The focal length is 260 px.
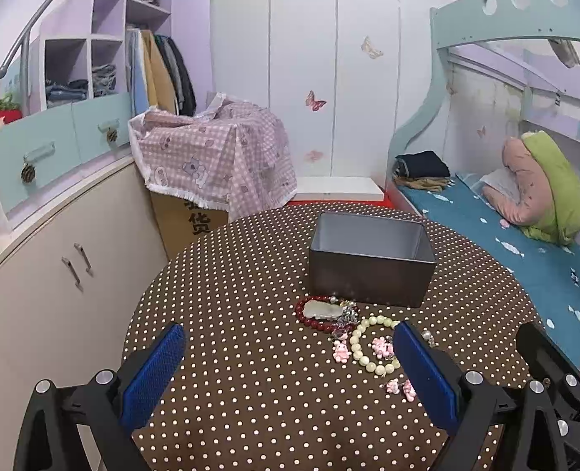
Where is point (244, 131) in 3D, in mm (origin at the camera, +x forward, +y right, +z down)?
(891, -169, -388)

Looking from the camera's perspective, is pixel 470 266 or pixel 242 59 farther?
pixel 242 59

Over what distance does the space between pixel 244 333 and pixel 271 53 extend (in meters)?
1.579

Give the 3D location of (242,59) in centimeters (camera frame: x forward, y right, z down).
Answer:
(129.2, -28.6, -107.8)

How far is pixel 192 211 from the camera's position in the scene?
1.032 metres

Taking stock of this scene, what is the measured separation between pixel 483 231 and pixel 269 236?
3.613ft

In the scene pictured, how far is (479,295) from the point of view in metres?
0.284

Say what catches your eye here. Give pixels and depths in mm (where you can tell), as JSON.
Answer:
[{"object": "open grey box", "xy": [370, 260], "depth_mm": 262}, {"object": "brown polka-dot table", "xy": [249, 389], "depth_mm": 203}, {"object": "cream pearl bracelet", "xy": [359, 349]}, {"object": "teal sheet", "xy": [520, 256]}, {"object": "red bead bracelet", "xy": [311, 320]}, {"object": "cabinet", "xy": [40, 264]}]

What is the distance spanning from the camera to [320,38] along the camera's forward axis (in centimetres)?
121.4

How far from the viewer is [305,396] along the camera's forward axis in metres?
0.196

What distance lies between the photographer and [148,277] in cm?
100.0

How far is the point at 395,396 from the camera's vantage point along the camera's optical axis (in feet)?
0.611

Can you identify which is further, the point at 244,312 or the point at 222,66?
the point at 222,66

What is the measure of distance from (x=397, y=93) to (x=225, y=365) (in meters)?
1.706

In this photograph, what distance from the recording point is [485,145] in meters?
1.420

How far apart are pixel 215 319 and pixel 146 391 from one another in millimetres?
220

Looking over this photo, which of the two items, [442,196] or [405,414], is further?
[442,196]

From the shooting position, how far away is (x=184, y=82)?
1184mm
